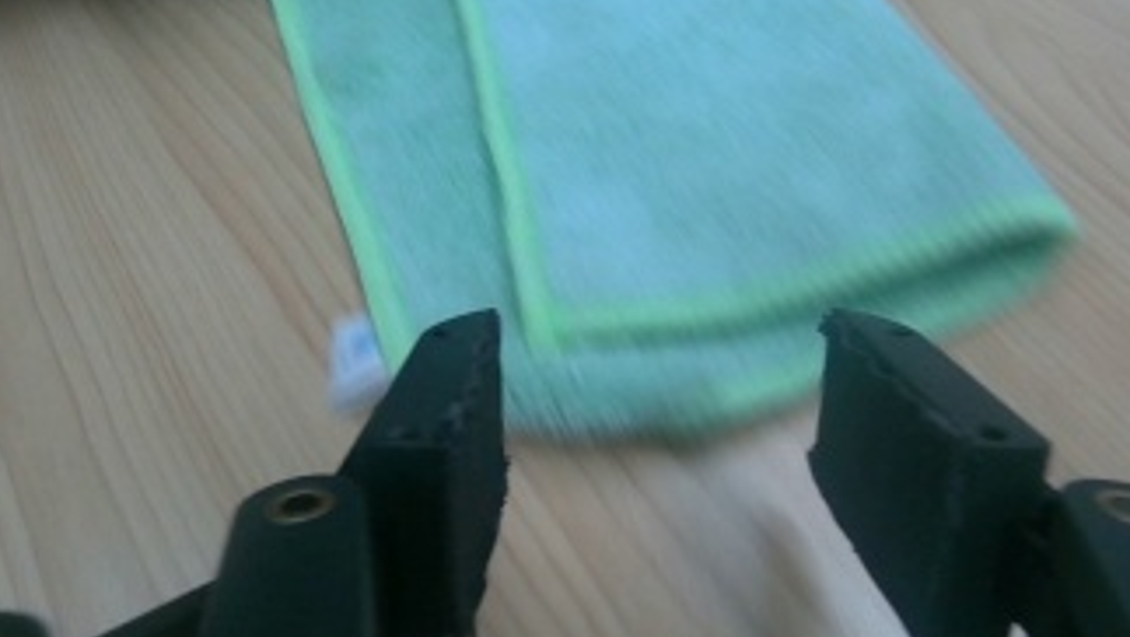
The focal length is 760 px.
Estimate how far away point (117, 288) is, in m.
0.183
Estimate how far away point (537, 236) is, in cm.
17.3
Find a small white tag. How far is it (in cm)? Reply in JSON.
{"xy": [351, 355], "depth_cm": 16.4}
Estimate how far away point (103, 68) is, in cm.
22.6
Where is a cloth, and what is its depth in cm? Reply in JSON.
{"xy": [680, 117], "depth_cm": 18.6}
